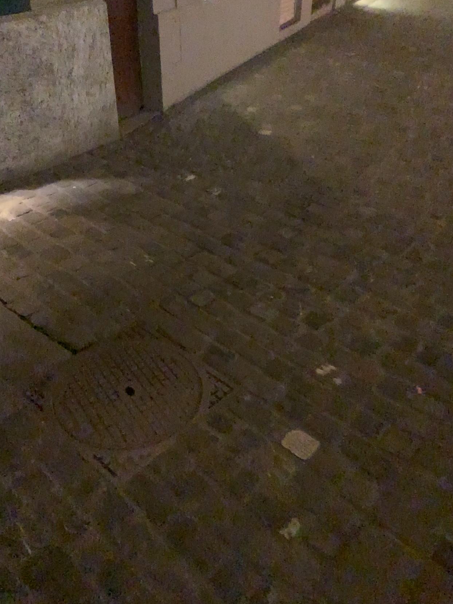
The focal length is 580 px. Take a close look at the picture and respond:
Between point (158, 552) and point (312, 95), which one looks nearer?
point (158, 552)

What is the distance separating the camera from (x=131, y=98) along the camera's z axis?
12.0 feet

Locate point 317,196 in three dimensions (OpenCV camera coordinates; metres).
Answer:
(0.49, -0.56, 3.07)

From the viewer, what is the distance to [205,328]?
2.13m

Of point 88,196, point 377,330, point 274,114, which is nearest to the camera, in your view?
point 377,330

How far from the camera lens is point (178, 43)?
13.4 ft

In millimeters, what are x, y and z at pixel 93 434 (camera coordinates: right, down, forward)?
(-386, 385, 1703)

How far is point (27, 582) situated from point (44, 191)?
2.12 m

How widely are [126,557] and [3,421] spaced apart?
591 mm

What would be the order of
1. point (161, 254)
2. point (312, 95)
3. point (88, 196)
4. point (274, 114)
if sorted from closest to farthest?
point (161, 254), point (88, 196), point (274, 114), point (312, 95)

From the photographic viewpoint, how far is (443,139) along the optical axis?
3.88m

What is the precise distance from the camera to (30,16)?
9.26 feet

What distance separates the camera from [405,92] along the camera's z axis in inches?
189

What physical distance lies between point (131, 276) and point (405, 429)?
1.22m

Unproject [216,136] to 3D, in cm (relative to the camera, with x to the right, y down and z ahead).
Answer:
(-7, -107, 373)

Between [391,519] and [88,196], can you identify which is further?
[88,196]

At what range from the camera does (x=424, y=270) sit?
249cm

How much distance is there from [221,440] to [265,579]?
426mm

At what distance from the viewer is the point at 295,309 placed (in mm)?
2237

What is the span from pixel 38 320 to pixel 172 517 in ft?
3.13

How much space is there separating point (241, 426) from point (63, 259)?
1157 millimetres

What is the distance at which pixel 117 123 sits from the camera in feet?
11.9

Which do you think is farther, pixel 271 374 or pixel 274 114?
pixel 274 114
